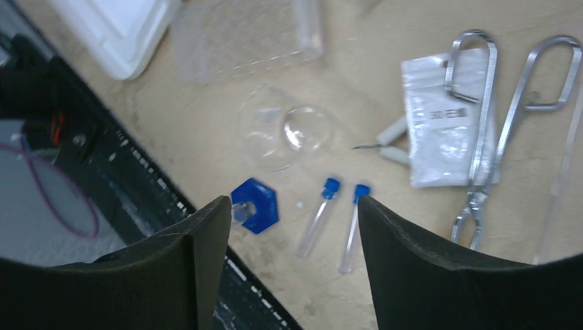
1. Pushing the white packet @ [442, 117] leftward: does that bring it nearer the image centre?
yes
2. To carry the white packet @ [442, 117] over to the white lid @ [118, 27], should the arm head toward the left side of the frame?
yes
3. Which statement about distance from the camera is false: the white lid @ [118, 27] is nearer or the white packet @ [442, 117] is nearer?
the white lid is nearer
